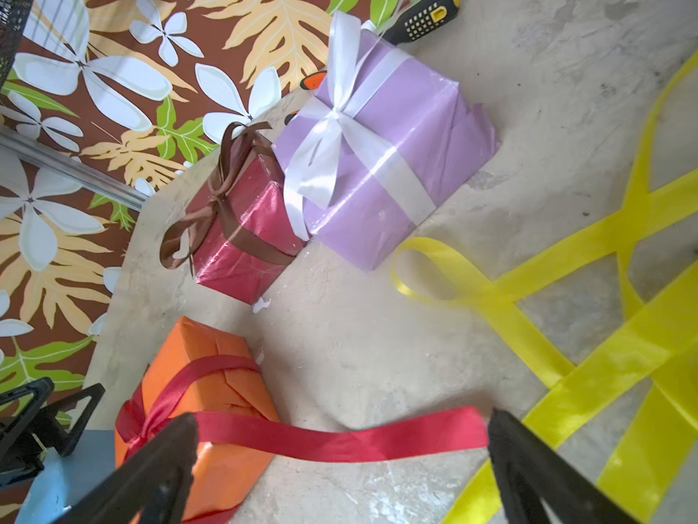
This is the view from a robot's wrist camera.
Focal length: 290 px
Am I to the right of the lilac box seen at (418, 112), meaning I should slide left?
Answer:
Nope
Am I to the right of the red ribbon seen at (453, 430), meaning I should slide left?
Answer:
Nope
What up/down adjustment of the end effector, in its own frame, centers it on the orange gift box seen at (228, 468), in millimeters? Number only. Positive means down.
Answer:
147
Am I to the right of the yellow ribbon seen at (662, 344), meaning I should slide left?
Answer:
Nope
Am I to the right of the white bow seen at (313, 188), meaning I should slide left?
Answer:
Yep
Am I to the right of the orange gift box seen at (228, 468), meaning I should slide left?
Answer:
Yep
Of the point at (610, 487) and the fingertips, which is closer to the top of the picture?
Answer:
The fingertips
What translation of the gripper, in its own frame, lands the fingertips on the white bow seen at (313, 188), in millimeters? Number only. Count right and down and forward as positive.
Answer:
(-20, -43, 122)
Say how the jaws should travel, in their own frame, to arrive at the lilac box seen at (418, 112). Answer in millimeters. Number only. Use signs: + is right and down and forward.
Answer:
(47, -84, 147)
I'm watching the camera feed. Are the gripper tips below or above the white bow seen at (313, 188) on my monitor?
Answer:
Below
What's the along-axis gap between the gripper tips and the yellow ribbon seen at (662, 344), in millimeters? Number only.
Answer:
45
